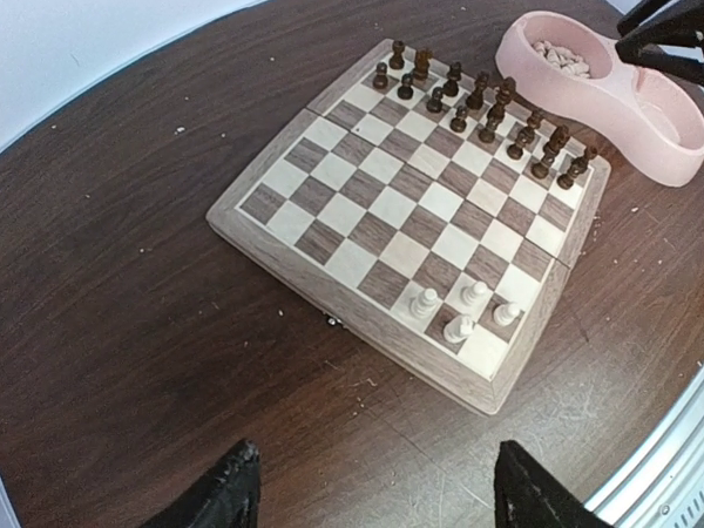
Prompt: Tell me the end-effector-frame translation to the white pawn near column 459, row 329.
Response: In the gripper's frame, the offset from the fingertips to the white pawn near column 459, row 329 is 5.4 centimeters right, 6.2 centimeters down and 15.2 centimeters forward.

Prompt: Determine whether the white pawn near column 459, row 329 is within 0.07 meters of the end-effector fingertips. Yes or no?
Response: No

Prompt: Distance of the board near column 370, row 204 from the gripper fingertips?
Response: Estimated at 25.4 centimeters.

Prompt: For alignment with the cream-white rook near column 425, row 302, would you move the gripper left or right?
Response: Confirmed: right.

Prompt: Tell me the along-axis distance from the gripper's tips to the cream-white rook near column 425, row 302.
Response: About 16.5 centimeters.

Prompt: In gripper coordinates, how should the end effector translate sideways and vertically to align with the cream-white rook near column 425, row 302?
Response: It's 3.2 centimeters right and 4.9 centimeters down in the gripper's frame.

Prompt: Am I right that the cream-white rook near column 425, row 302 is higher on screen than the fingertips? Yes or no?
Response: Yes.

